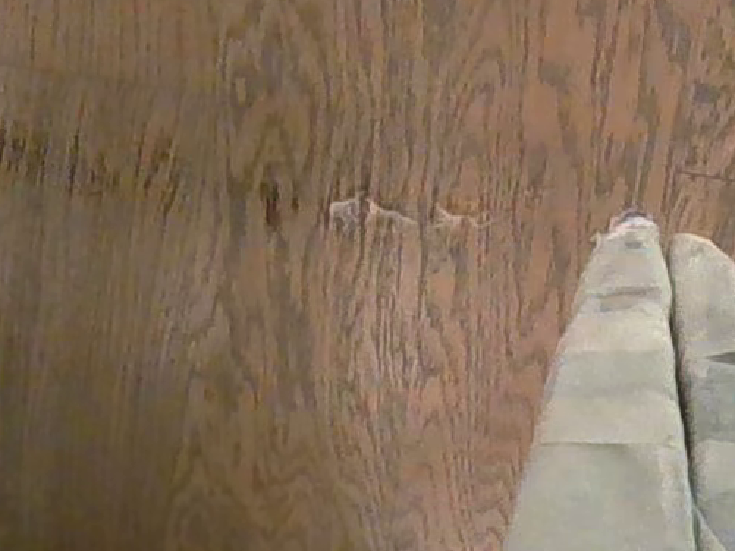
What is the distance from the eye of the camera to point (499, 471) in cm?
56.4

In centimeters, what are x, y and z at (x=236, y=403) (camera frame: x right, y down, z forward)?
(-7.4, 7.7, 59.0)

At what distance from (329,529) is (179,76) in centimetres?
28.0

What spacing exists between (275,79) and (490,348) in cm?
19.8

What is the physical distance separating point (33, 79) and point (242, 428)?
0.233m

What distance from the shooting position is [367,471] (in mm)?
579

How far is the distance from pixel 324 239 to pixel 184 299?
9.1 cm

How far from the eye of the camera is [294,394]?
0.583 m

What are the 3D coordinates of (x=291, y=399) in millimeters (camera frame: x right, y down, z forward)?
(-43, 74, 584)

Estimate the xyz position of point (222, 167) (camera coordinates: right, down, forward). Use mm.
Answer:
(-80, -62, 578)

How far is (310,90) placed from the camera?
1.852 feet

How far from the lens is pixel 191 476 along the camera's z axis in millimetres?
599

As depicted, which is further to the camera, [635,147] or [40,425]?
[40,425]

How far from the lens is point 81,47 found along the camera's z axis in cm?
58.7

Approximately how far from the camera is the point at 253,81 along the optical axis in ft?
1.871

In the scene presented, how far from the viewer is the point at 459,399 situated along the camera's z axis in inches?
22.21

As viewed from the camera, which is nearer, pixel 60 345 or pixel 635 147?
pixel 635 147

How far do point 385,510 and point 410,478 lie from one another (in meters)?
0.025

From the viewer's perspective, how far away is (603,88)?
53.2 cm

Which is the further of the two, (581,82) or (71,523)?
(71,523)

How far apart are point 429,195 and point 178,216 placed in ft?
0.480
